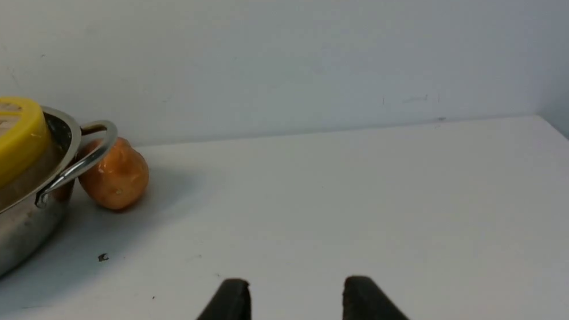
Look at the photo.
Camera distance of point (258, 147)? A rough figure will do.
562 mm

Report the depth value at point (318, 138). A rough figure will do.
571 mm

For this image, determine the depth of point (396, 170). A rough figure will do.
497 mm

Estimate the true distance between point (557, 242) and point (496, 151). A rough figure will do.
148 mm

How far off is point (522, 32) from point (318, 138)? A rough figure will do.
230 mm

